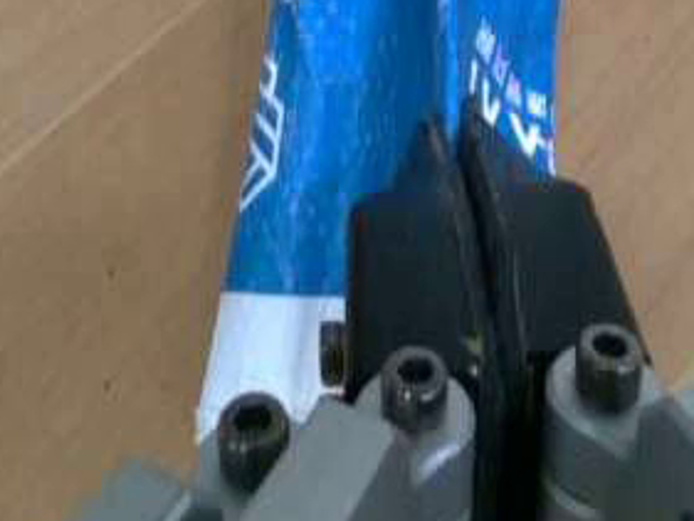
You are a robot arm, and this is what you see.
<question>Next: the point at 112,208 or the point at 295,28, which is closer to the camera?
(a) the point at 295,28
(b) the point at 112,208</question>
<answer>a</answer>
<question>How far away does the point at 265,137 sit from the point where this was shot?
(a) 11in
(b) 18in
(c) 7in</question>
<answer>c</answer>
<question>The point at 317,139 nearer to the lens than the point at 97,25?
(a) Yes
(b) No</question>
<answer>a</answer>
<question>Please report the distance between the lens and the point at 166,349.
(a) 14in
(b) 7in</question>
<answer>b</answer>
